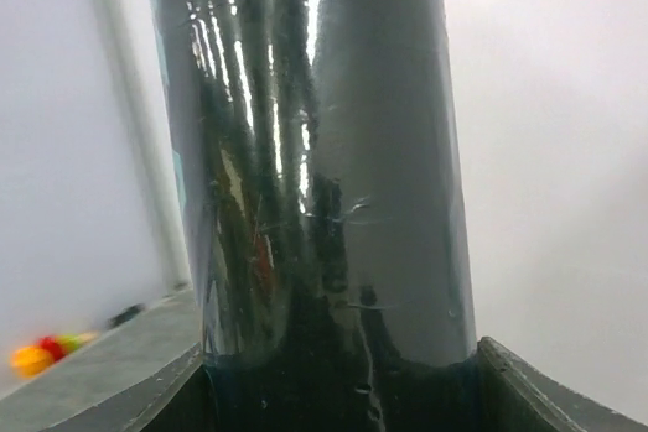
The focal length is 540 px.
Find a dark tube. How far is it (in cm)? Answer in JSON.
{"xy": [309, 67], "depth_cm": 9.8}
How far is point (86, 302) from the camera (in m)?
1.001
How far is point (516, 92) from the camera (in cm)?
60.2
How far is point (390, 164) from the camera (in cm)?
10.4
